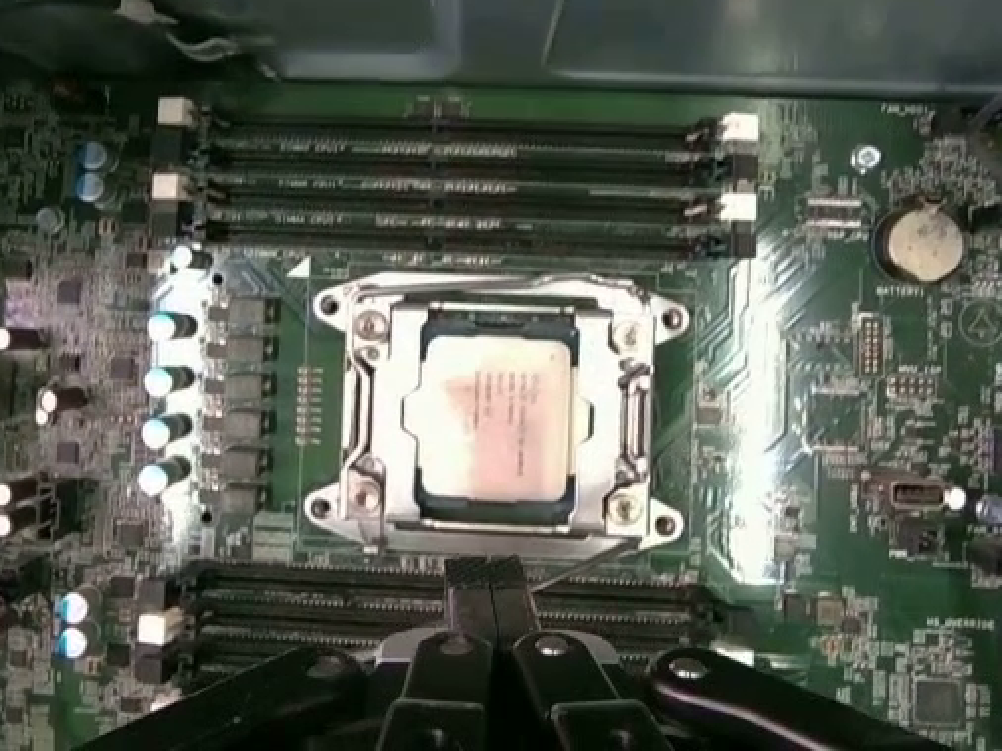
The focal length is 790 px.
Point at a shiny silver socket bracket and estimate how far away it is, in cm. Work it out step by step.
Position in the image: (494, 314)
Edge pixels: (342, 412), (653, 421)
Apparent span = √((653 - 342)² + (421 - 412)²) = 311 px
True span ≈ 8.3 cm
Distance = focal length × true span / apparent span = 790 × 8.3 / 311 = 21.1 cm
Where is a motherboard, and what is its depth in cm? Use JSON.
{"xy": [840, 373], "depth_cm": 21.3}
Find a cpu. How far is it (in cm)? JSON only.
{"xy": [494, 405], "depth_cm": 20.8}
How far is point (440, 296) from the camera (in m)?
0.215
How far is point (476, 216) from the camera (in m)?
0.217
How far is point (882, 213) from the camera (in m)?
0.215
